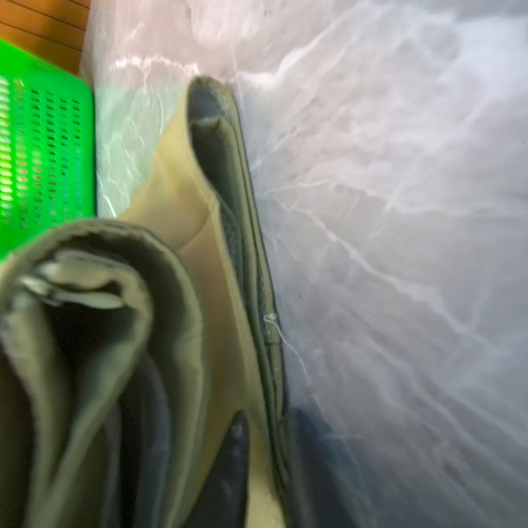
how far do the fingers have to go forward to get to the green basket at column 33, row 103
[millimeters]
Approx. 270 millimetres

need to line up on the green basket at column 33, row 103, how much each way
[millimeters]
Left by 231 millimetres / up by 82 millimetres

